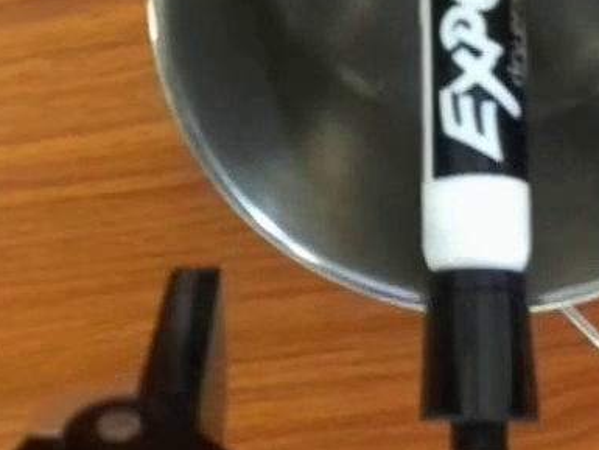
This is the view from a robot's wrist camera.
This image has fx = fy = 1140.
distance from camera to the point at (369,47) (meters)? ~0.242 m
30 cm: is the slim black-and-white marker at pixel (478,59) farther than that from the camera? no
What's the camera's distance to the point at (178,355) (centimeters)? ~13.2 cm
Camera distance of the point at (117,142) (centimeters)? ~27.2 cm
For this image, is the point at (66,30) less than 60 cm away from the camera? yes
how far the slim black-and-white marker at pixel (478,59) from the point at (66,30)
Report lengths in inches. ~4.8 in
